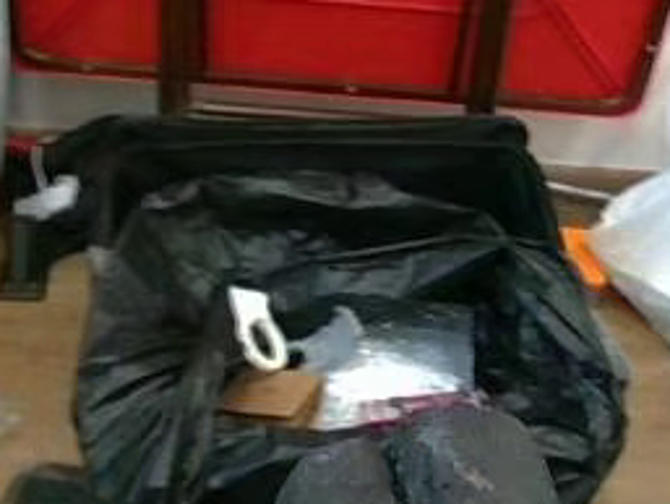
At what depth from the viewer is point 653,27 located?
54.57 inches

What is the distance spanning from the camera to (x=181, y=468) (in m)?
0.915

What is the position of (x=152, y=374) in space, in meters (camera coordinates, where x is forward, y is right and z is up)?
(0.956, -0.164, -0.112)

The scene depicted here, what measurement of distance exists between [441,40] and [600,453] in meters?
0.633

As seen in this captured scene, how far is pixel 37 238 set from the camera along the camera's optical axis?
1411 millimetres

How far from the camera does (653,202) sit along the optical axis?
4.608 feet

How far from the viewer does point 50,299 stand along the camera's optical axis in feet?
4.543

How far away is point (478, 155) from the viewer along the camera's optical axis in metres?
1.169

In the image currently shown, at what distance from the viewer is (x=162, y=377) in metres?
0.957

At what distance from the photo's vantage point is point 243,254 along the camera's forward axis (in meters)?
1.155

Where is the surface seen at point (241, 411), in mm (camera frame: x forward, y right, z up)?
(1040, -91, -158)

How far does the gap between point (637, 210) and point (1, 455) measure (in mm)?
861

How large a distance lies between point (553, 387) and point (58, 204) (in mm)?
742

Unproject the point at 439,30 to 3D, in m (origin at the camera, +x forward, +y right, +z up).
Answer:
(1.389, 0.138, 0.288)

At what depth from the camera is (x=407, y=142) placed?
1153mm
